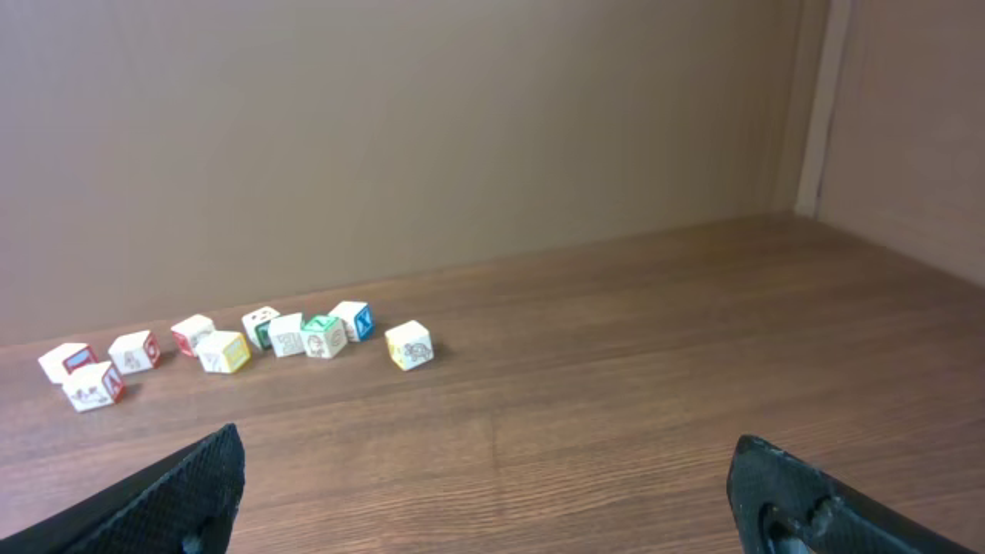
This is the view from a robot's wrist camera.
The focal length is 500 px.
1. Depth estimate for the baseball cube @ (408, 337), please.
It's roughly 44.2 centimeters from the lens.
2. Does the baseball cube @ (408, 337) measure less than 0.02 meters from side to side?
No
